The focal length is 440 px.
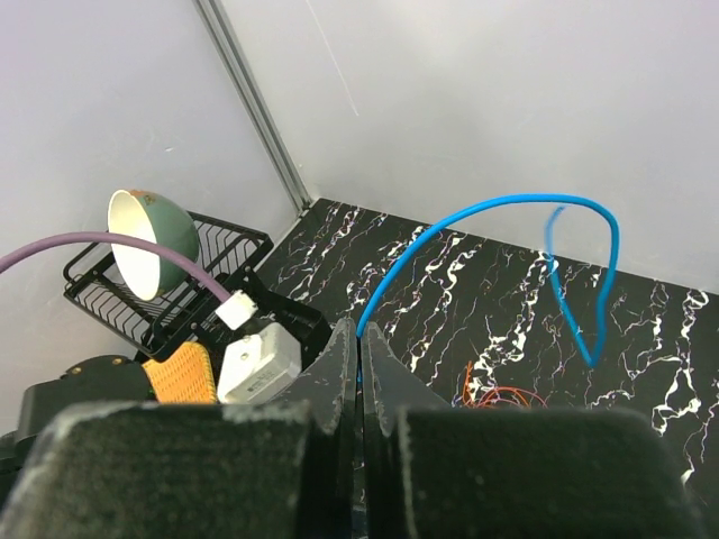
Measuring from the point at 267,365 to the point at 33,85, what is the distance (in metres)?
0.571

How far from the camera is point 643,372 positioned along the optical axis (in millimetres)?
581

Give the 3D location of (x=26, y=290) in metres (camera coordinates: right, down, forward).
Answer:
(-0.488, 0.023, 0.629)

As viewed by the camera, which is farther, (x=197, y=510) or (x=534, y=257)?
(x=534, y=257)

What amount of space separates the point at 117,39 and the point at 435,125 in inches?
18.93

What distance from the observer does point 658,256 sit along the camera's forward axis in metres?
0.631

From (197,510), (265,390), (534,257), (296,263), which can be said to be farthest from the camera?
(296,263)

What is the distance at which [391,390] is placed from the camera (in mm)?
88

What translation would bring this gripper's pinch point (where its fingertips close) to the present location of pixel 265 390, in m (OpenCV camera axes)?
(-0.058, 0.051, 0.117)

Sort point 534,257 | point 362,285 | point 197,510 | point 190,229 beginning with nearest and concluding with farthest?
point 197,510, point 190,229, point 534,257, point 362,285

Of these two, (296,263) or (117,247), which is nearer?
(117,247)

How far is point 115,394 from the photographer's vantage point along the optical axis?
0.246 meters

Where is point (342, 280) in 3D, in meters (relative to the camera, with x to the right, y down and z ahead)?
(-0.041, 0.011, 0.825)

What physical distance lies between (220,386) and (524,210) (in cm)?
58.2

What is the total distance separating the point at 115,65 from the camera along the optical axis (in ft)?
2.092

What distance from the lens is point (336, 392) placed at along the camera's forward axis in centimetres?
8.7

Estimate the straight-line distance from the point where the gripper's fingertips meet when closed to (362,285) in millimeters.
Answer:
655

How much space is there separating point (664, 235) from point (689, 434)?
0.258 meters

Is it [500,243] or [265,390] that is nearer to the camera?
[265,390]

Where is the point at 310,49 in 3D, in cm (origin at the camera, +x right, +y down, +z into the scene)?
(-8.3, -35.0, 68.2)

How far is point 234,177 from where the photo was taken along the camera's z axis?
0.867 metres

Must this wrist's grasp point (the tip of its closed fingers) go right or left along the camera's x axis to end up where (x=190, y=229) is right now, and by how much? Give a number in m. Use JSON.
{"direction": "left", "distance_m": 0.237}

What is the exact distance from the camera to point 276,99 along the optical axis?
818mm

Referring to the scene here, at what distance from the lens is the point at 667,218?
0.577 m

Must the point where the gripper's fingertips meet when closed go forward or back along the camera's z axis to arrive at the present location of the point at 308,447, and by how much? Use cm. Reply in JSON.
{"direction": "back", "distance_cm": 10.7}

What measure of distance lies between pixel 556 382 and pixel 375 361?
575 mm

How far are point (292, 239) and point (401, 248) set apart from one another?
9.64 inches
